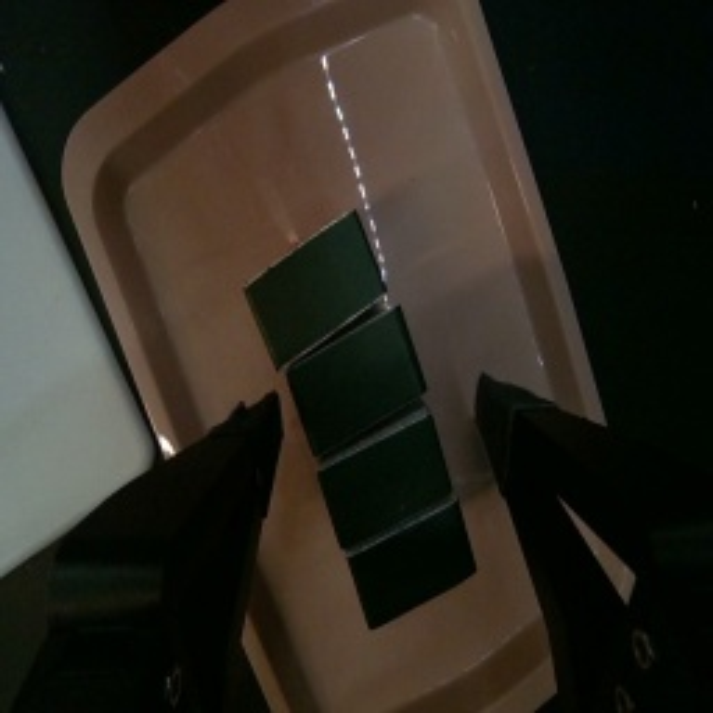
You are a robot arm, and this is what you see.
Prompt: If you cut the photo in half but wanted to keep the part of the pink tray at column 168, row 168, which half would you throw away, left or right?
Response: right

Prompt: A person stands in front of the camera, facing it. Which of their hands, left or right, is nearer to the pink tray at column 168, row 168?
Response: right

